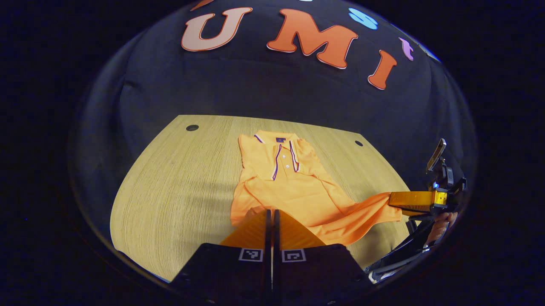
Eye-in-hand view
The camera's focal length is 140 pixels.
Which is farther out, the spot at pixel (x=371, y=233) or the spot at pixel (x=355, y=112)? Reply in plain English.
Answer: The spot at pixel (x=355, y=112), it's more distant.
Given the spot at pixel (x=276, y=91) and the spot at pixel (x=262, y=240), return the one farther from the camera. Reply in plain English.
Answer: The spot at pixel (x=276, y=91) is further.
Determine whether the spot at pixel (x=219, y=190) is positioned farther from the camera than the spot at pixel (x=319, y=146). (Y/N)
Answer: N.
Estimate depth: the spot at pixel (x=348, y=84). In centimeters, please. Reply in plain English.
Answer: Roughly 50 centimeters from the viewpoint.
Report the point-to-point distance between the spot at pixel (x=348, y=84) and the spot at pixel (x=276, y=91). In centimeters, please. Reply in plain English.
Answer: 37 centimeters or so.
